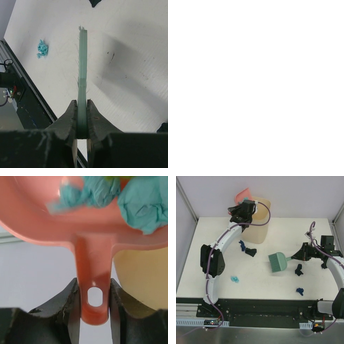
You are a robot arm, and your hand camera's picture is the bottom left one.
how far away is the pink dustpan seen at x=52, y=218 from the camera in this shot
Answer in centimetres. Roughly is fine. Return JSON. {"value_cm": 13}
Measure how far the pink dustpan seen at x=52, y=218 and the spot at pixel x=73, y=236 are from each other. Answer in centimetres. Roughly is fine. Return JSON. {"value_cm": 3}
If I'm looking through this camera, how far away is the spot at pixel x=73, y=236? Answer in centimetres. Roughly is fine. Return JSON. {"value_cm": 11}
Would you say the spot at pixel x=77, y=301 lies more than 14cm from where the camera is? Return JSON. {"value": false}
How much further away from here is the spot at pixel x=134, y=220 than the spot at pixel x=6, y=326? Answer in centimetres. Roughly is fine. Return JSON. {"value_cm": 7}
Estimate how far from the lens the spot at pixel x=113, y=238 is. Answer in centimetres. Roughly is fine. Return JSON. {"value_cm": 10}
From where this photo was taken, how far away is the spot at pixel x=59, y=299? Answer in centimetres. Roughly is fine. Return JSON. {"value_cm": 9}
